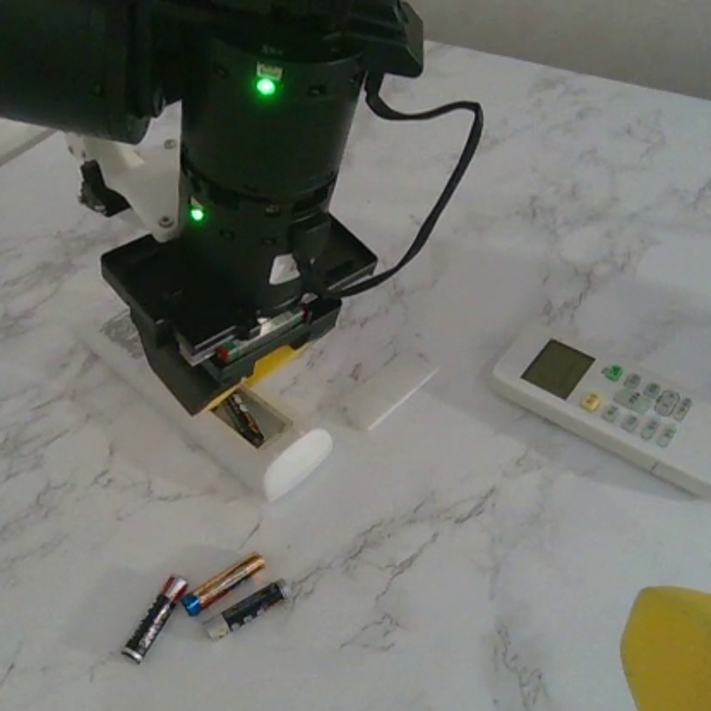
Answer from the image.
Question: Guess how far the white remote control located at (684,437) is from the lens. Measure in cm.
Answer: Its depth is about 33.3cm.

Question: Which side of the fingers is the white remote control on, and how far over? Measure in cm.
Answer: Looks like 19.7cm to the right.

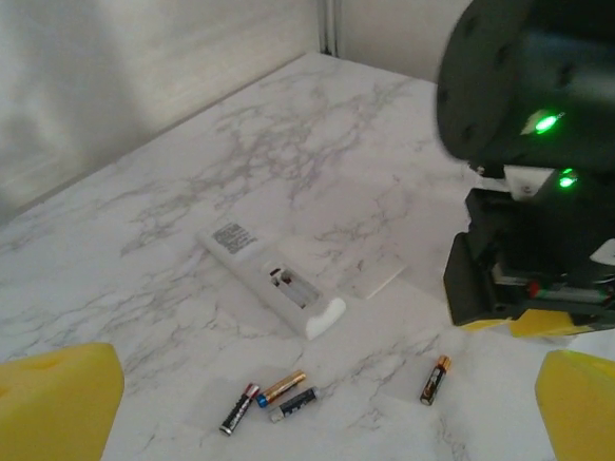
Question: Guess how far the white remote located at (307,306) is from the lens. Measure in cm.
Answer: Its depth is about 36.6cm.

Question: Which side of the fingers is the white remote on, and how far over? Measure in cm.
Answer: Looks like 2.1cm to the left.

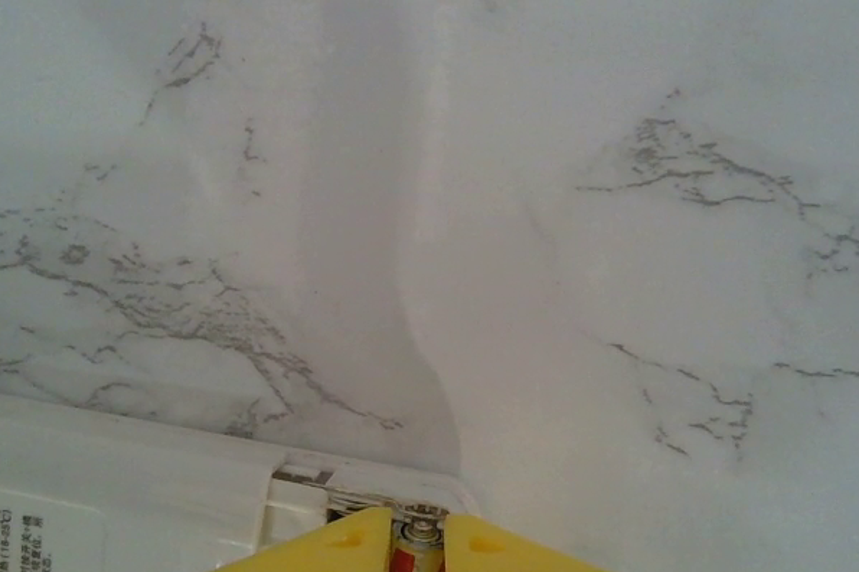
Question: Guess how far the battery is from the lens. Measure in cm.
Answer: Its depth is about 9.2cm.

